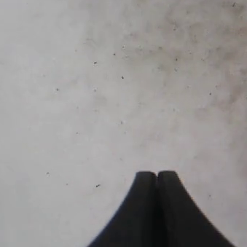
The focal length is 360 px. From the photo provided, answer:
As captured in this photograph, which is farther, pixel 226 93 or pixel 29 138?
pixel 29 138

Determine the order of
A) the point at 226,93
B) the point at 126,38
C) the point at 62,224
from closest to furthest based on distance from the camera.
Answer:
the point at 226,93 → the point at 126,38 → the point at 62,224

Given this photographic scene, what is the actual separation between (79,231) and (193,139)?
11.3 cm

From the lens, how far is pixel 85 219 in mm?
275

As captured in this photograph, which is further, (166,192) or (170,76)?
(170,76)

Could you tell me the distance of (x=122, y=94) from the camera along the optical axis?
0.849 ft

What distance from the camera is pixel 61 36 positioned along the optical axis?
28.0cm

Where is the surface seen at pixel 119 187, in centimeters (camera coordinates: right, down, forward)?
(-0.3, 4.6, 26.2)

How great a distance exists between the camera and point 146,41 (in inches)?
9.81

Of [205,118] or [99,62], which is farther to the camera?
[99,62]

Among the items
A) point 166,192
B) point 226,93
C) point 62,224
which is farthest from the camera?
point 62,224

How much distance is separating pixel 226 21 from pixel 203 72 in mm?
36

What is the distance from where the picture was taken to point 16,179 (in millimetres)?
302

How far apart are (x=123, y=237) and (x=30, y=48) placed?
0.241 meters

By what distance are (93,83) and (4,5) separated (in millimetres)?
108

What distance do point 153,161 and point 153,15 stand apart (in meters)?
0.103

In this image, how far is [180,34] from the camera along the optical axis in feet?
0.782

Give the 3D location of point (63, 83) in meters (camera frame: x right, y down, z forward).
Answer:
(-0.046, -0.031, 0.281)

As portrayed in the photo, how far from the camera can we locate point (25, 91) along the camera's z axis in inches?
11.68

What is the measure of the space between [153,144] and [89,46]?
0.287 ft

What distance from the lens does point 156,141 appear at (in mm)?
248

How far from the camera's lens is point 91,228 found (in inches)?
10.74

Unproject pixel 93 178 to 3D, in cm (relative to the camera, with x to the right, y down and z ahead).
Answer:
(-2.2, 4.0, 27.1)
